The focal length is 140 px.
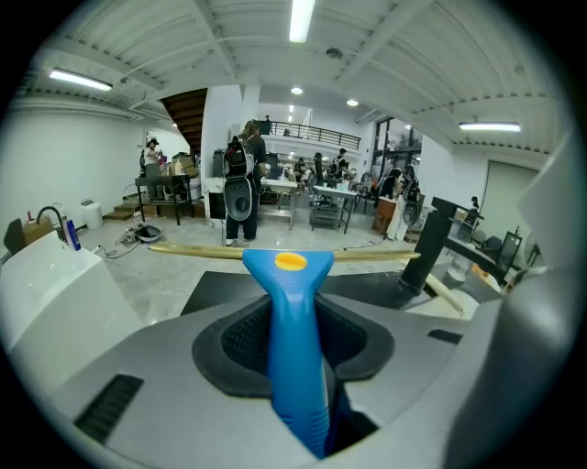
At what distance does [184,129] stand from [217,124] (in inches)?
57.54

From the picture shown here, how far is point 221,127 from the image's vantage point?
253.2cm

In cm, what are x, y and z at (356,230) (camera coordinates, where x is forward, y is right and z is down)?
(272.5, 136.3, 1.3)

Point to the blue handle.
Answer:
(291,283)

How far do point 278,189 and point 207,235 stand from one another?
4.340ft

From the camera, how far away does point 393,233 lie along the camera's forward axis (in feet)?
7.94

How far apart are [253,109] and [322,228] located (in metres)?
2.54

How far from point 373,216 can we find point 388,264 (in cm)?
151.9

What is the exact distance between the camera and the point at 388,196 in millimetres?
2723

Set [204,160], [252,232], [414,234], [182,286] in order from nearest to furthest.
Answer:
[182,286] → [252,232] → [204,160] → [414,234]

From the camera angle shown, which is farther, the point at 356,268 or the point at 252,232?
the point at 252,232

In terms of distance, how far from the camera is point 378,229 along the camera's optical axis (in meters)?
2.75

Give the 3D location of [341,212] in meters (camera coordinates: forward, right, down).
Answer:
(2.702, 1.030, -0.342)

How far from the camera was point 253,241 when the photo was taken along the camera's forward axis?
1.91 m

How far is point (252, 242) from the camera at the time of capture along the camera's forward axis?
6.197 feet

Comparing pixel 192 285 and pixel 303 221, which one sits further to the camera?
pixel 303 221

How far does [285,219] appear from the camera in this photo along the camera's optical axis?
2.84m

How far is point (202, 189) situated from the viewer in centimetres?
246.4
